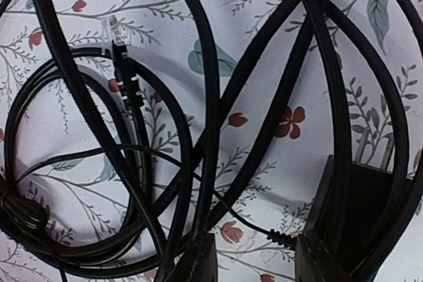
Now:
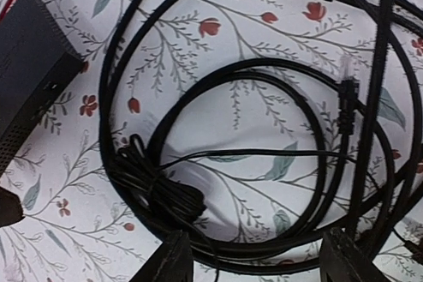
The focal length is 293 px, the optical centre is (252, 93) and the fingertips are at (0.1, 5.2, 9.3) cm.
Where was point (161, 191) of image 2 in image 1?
[8, 208]
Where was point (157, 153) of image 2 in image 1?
[10, 170]
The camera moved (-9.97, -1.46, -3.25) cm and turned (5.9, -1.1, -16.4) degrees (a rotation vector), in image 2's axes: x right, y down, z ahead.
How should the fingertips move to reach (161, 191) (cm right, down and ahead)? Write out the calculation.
Same point in image 1: (8, 208)
Lens distortion: too large to triangulate
Estimated depth: about 15.3 cm
Right of the camera: about -5.1 cm
Down from the camera: about 5.5 cm
Offset = (right, down, depth) - fingertips = (-5.1, 5.5, 15.3) - (0.1, 5.2, 9.3) = (-5.2, 0.3, 6.0) cm
Between the fingers? no
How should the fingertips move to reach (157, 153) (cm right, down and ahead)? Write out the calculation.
Same point in image 1: (10, 170)
Lens distortion: too large to triangulate
Estimated depth: about 17.2 cm
Right of the camera: about -5.9 cm
Down from the camera: about 3.7 cm
Offset = (right, down, depth) - fingertips = (-5.9, 3.7, 17.2) - (0.1, 5.2, 9.3) = (-6.0, -1.5, 7.9) cm
Between the fingers? no
